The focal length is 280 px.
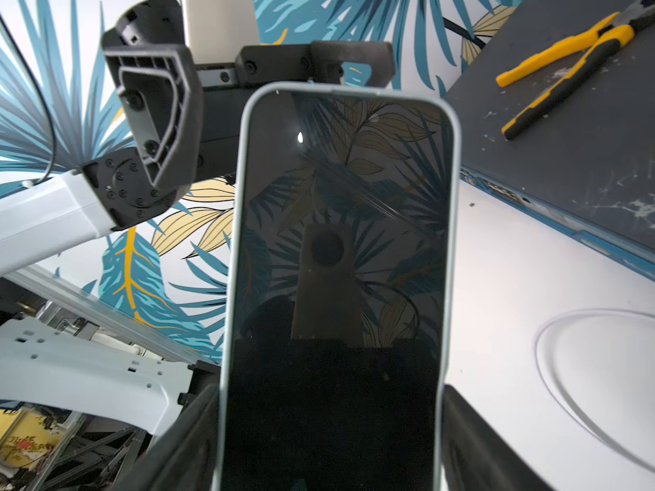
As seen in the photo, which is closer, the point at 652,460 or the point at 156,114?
the point at 156,114

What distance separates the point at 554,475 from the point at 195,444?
23.2 centimetres

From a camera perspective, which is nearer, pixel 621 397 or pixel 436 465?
pixel 436 465

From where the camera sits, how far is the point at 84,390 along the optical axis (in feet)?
0.96

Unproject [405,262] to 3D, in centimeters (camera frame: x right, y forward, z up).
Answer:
(2.7, 9.4, -0.5)

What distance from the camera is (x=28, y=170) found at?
0.50 meters

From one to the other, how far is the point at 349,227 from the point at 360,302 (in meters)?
0.02

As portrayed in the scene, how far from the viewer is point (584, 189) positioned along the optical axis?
226 millimetres

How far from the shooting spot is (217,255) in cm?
62.4

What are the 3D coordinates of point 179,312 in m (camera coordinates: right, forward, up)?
(-0.359, 0.672, -0.152)

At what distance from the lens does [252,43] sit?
0.19 meters

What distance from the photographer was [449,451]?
0.09m

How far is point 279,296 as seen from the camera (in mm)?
92

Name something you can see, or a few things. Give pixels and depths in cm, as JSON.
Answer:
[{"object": "dark screen", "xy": [341, 262], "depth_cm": 9.3}]

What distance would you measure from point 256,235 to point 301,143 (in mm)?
32

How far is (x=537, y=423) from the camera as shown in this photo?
0.664 ft

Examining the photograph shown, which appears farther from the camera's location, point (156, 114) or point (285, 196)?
point (156, 114)

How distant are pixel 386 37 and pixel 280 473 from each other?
587 mm
